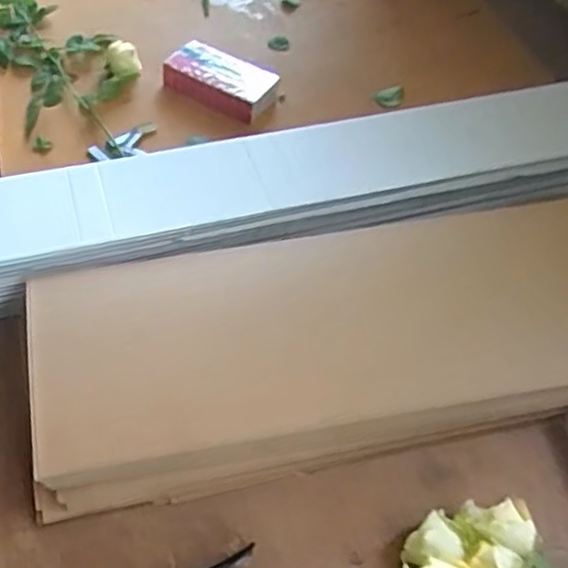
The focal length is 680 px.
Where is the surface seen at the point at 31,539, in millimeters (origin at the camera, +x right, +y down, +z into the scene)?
(-219, 221, 579)

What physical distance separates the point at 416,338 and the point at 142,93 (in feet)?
1.750

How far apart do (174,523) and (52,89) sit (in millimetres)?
607

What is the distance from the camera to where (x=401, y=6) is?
3.564 ft

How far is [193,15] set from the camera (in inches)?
42.68

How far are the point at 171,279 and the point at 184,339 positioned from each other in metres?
0.065

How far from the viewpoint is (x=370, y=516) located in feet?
2.075

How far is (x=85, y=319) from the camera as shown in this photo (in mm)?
666

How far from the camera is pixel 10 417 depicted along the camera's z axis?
65.0 centimetres

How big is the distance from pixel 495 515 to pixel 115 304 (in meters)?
0.387

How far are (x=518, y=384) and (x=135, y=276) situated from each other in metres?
0.375

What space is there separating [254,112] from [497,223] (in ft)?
1.174

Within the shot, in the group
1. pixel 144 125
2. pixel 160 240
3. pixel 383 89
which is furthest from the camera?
pixel 383 89

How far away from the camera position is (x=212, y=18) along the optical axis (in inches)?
42.99

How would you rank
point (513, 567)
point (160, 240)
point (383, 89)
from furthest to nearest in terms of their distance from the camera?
1. point (383, 89)
2. point (160, 240)
3. point (513, 567)

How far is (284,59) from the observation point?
1034 millimetres

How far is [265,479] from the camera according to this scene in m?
0.627

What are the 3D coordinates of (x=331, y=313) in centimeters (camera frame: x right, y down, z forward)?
(4.4, 2.8, 67.5)

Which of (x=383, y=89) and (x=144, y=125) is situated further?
(x=383, y=89)

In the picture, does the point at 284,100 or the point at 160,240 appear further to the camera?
the point at 284,100

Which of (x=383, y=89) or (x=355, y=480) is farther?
(x=383, y=89)

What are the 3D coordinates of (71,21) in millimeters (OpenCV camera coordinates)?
(-324, -400, 999)

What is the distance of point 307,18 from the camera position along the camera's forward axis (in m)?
1.100
